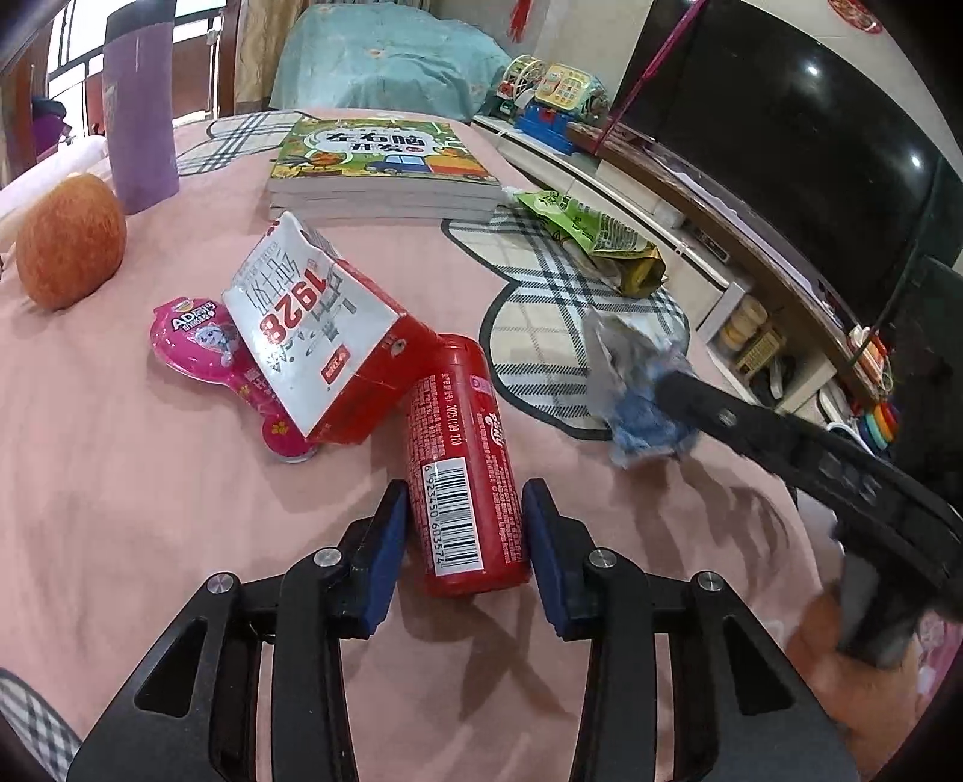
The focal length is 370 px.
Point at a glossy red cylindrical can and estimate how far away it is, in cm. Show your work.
Position in the image: (459, 468)
Edge pixels: (408, 472), (507, 455)
Size in the image = sqrt((507 - 408)**2 + (472 - 455)**2) = 100 px
Real size ~ 3.0 cm
Depth = focal length * real size / size in the image = 370 * 3.0 / 100 = 11.1 cm
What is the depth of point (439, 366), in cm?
12.4
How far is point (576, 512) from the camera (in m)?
0.135
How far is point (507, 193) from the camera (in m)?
0.245
